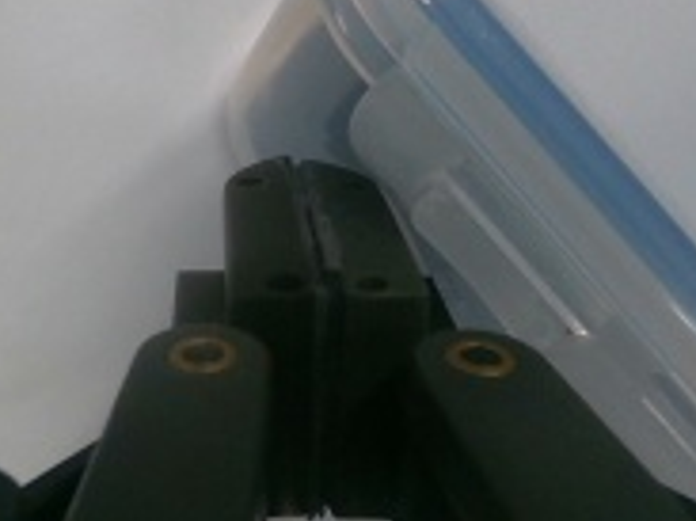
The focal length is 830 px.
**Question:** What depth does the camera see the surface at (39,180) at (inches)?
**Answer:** Around 4.6 in.

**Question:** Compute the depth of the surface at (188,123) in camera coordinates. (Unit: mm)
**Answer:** It's roughly 129 mm from the lens.

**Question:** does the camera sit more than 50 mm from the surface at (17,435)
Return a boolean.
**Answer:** True

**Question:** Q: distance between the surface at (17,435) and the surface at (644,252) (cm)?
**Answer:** I get 8.4 cm.

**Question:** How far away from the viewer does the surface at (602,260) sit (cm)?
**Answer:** 9.7 cm, roughly.

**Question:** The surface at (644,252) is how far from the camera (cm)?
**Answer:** Maybe 9.6 cm.

